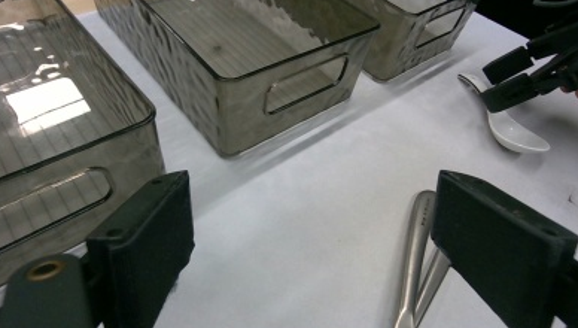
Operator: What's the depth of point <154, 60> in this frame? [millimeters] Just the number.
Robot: 270
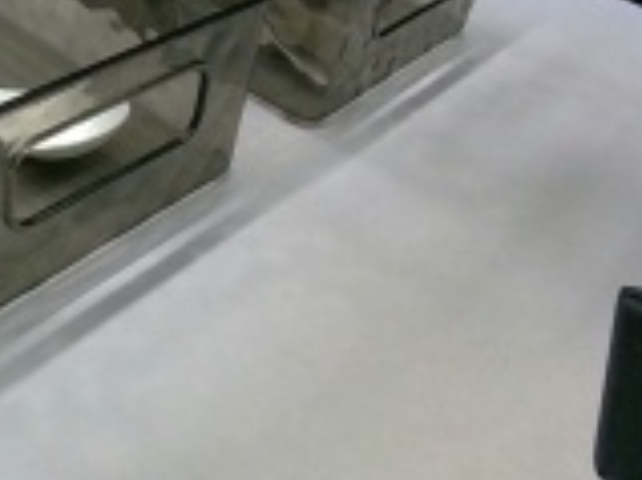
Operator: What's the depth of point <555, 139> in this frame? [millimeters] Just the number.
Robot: 416
